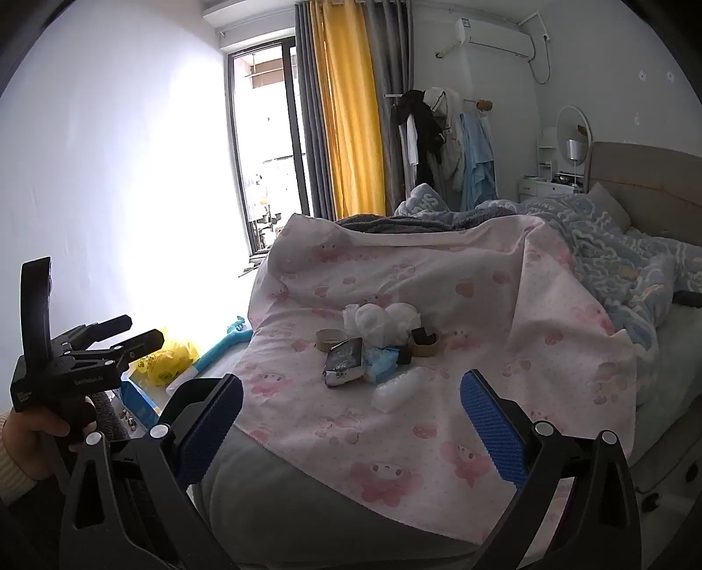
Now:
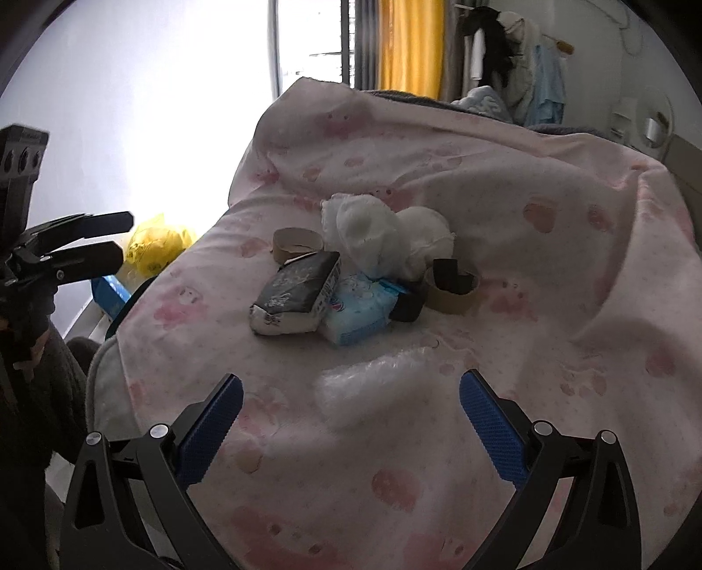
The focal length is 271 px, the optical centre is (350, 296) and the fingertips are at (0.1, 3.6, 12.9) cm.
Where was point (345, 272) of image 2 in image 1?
[366, 348]
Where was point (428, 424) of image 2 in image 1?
[430, 400]
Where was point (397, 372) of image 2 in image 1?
[409, 380]
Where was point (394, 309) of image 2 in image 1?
[398, 359]
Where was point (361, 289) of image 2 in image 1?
[377, 354]
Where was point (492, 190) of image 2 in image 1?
[435, 283]
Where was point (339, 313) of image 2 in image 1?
[371, 366]
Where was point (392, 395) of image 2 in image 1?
[409, 391]
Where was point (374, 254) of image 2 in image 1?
[381, 334]
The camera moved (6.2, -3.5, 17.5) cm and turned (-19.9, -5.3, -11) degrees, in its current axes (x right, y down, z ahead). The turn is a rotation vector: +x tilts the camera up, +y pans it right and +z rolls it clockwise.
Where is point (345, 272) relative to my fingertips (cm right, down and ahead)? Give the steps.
Same point in image 1: (366, 348)
Lens distortion: small
Without the rotation = (366, 348) rotated by (19.9, 5.3, 11) degrees = (390, 258)
Disparity in x = 390 − 345 = 45 px
Pixels from centre = 390 − 350 = 40 px
Depth = (focal length × move right − pixels from centre × move ahead) ÷ disparity = (271 × 6.2 − 40 × 17.5) ÷ 45 = (1680.2 − 700) ÷ 45 = 980.2 ÷ 45 = 21.8 cm
Right of the camera = (x − centre x) × depth ÷ focal length = (345 − 350) × 21.8 ÷ 271 = -0.4 cm
Down from the camera = (y − centre y) × depth ÷ focal length = (272 − 296) × 21.8 ÷ 271 = -1.9 cm
Offset = (right, down, depth) − fingertips = (-0.4, -1.9, 21.8) − (0.1, 3.6, 12.9) = (-0.5, -5.5, 8.9) cm
Between the fingers? no
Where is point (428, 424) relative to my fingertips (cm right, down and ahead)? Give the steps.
Same point in image 1: (430, 400)
Lens distortion: significant, but it mostly cancels in the depth
Without the rotation = (430, 400) rotated by (19.9, 5.3, 11) degrees = (439, 318)
Disparity in y = 318 − 424 = -106 px
Pixels from centre = 318 − 296 = 22 px
Depth = (focal length × move down − pixels from centre × move ahead) ÷ disparity = (271 × (-3.5) − 22 × 17.5) ÷ (-106) = (-948.5 − 385) ÷ (-106) = -1333.5 ÷ (-106) = 12.6 cm
Right of the camera ≈ 4.0 cm
Down from the camera ≈ 6.8 cm
Offset = (right, down, depth) − fingertips = (4.0, 6.8, 12.6) − (0.1, 3.6, 12.9) = (3.9, 3.2, -0.3) cm
Between the fingers? no
